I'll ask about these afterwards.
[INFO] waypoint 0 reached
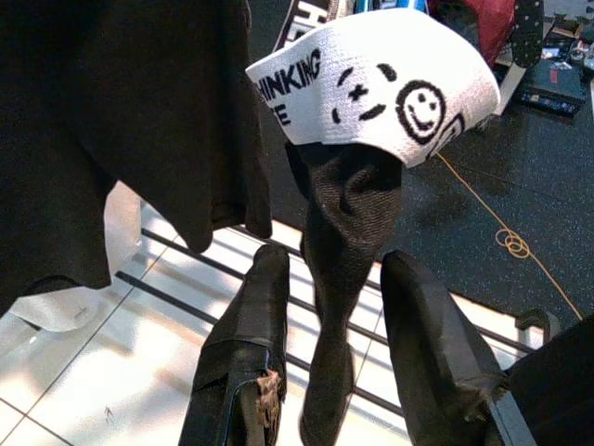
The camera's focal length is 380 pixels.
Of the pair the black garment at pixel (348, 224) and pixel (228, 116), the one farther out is pixel (228, 116).
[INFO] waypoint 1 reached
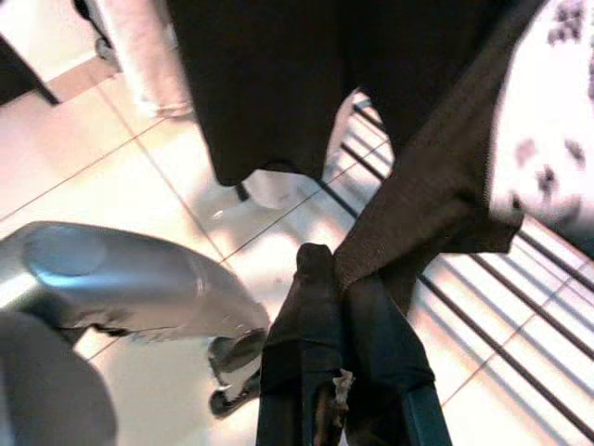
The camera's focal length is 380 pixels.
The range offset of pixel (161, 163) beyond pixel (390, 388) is 990 mm.
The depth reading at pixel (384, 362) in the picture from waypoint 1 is 63 mm.
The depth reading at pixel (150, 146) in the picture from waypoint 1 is 1094 mm.
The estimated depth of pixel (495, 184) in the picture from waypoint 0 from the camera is 1086 mm.
